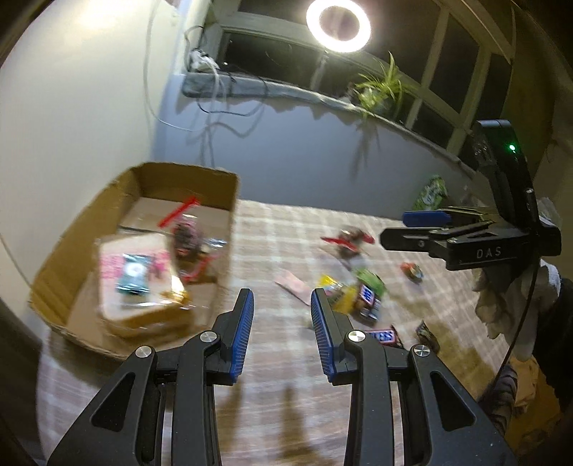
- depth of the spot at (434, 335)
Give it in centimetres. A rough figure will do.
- 22 centimetres, roughly.
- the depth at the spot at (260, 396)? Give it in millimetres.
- That's 148 millimetres.
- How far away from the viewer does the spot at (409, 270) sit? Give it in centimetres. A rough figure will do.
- 31 centimetres from the camera.
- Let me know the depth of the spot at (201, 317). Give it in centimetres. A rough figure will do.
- The spot at (201, 317) sits about 19 centimetres away.
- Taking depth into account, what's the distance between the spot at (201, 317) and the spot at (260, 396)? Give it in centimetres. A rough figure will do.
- The distance is about 9 centimetres.
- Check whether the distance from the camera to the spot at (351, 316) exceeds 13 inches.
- Nope
